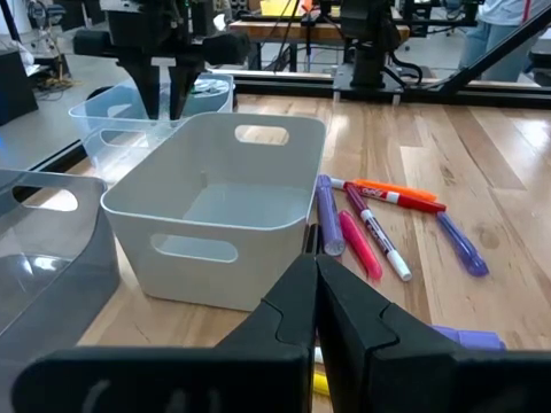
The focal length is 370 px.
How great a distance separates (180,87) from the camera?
0.421 m

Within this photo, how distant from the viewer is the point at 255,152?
1.390ft

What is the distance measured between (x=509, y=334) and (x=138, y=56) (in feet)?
1.384

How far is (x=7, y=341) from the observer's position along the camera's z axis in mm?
208

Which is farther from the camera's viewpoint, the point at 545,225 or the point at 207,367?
the point at 545,225

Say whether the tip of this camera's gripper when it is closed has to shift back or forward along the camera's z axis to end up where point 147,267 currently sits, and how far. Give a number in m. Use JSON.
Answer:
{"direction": "forward", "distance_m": 0.165}

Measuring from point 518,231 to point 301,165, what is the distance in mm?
239

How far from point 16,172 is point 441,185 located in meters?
0.453

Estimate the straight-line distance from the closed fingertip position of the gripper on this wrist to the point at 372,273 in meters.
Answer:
0.222

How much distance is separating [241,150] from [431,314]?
26.0 centimetres

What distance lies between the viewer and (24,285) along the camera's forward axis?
315 millimetres

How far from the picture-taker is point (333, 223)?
0.363 meters

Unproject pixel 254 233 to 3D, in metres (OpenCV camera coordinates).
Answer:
(-0.013, 0.017, 0.229)

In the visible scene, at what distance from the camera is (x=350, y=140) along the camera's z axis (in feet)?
1.985

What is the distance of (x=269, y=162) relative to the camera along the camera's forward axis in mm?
426

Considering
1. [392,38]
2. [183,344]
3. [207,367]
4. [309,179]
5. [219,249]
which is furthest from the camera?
[392,38]

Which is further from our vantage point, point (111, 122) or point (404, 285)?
point (111, 122)

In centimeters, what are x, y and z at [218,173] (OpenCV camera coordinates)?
(-6.7, -3.9, 44.3)

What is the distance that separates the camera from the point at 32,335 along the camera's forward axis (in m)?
0.225

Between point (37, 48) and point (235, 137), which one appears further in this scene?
point (37, 48)

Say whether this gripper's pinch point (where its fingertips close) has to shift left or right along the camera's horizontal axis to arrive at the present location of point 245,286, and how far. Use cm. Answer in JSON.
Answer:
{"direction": "left", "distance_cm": 3.5}

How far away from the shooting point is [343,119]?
2.295 feet

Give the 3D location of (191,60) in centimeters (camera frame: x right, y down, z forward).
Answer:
(-9.2, -16.0, 40.9)

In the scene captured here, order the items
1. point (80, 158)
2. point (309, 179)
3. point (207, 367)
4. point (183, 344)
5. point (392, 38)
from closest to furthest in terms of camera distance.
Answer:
point (207, 367)
point (183, 344)
point (309, 179)
point (80, 158)
point (392, 38)

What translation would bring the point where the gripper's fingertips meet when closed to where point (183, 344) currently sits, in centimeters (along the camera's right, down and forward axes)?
(-7.8, 7.8, 15.3)

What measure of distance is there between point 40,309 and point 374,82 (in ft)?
2.228

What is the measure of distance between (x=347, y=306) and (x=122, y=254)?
30.9cm
